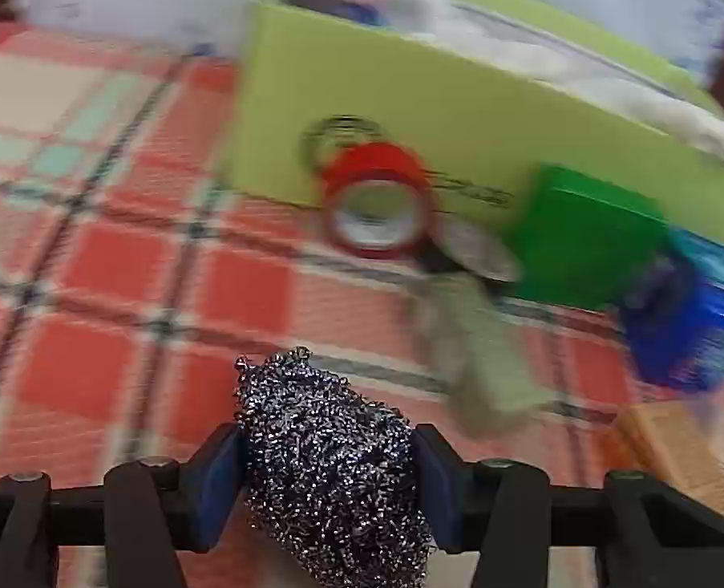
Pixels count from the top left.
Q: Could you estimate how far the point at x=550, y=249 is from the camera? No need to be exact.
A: 24 cm
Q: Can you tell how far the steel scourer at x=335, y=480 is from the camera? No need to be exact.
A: 13 cm
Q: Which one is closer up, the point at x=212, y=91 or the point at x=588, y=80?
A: the point at x=588, y=80
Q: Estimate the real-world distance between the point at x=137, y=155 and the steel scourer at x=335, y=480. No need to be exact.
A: 18 cm
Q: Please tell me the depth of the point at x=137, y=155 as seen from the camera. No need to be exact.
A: 24 cm
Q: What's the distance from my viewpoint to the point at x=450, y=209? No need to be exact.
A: 25 cm
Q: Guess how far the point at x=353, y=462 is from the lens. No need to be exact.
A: 13 cm
